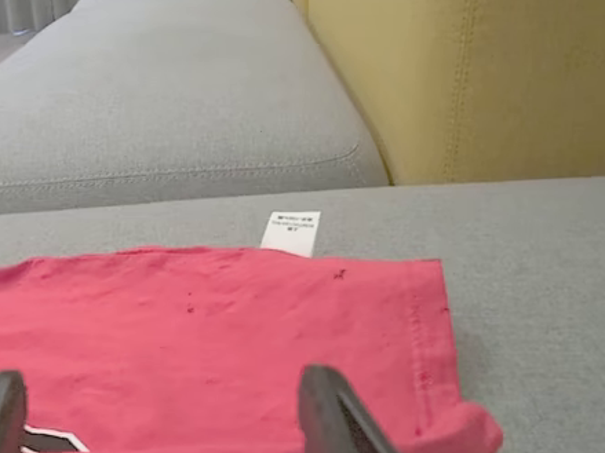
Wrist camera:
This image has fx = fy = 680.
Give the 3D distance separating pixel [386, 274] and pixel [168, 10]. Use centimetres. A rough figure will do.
~111 cm
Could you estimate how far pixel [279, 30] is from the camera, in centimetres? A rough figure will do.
Pixel [279, 30] sits about 112 cm away.
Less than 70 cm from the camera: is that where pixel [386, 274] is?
yes
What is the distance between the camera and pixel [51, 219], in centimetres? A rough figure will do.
45 cm or so.
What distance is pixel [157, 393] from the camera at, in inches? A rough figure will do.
Looks like 10 in.
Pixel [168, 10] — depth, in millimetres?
I'd say 1296 mm.
